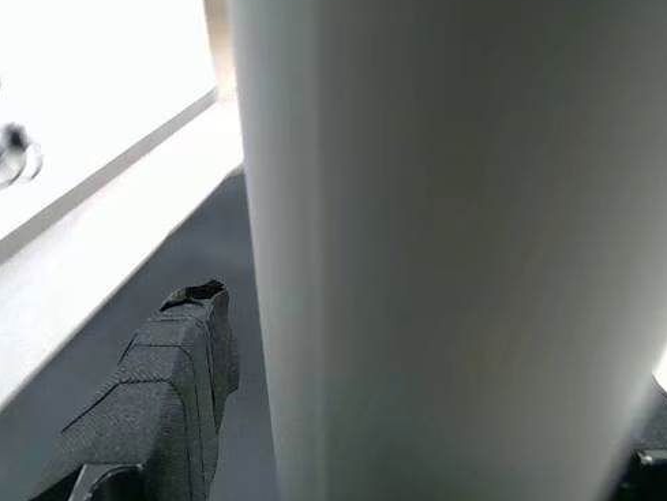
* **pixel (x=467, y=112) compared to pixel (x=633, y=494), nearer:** pixel (x=467, y=112)
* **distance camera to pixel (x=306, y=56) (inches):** 1.7
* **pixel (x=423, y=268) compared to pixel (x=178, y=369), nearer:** pixel (x=423, y=268)
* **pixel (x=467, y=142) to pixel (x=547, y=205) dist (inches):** 0.3
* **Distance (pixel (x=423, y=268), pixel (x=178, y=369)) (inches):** 1.5
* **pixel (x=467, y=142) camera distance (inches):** 1.6
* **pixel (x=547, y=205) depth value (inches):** 1.7
